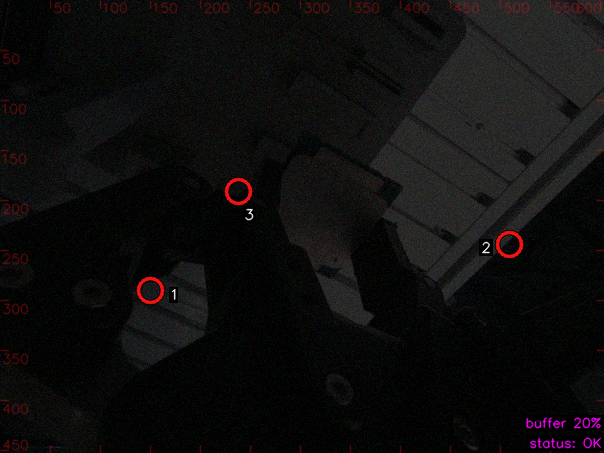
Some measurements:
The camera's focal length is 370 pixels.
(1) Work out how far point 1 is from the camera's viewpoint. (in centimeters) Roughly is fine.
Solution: 33 cm
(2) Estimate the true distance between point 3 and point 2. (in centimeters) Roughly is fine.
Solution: 130 cm
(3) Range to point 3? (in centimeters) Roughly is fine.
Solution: 12 cm
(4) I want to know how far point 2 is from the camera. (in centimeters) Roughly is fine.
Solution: 121 cm
